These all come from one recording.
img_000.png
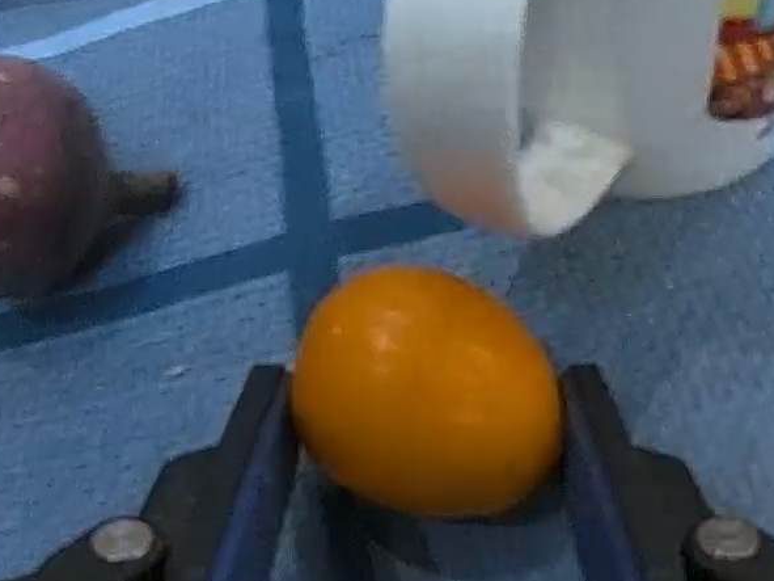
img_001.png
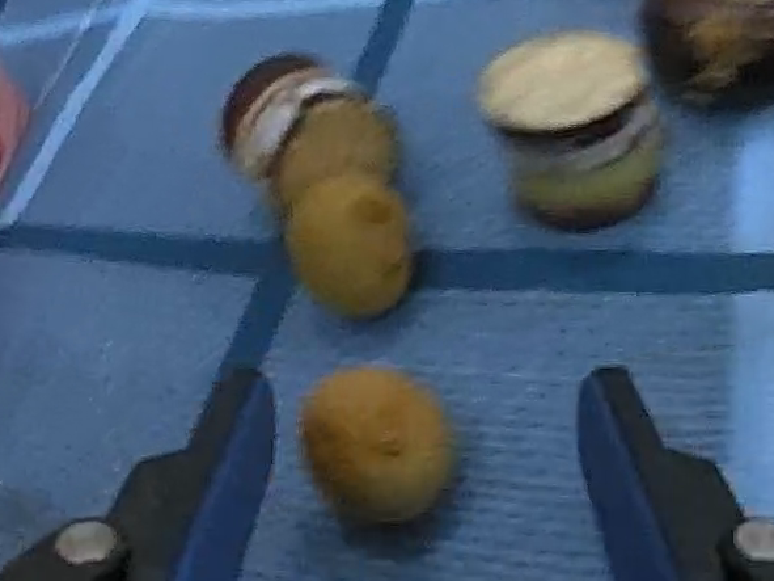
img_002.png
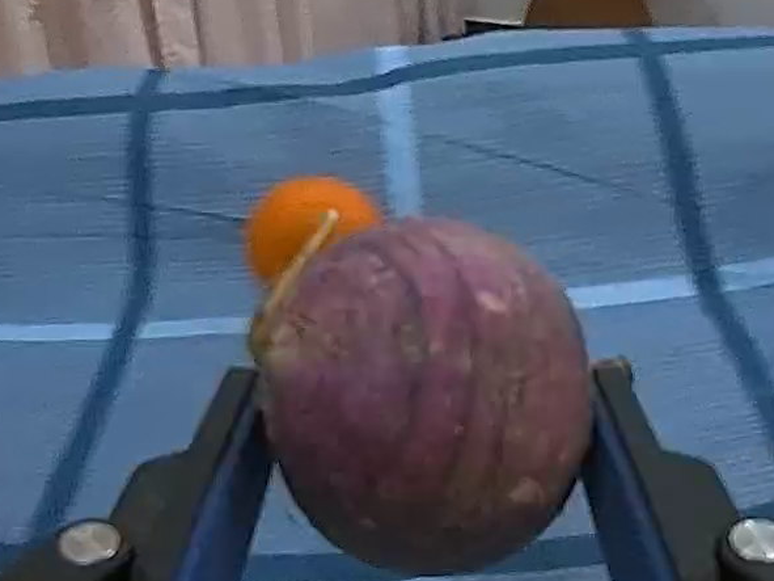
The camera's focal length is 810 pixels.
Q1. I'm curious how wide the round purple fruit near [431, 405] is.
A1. 4.1 centimetres

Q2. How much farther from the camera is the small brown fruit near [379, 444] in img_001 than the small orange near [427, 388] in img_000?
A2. 2.1 centimetres

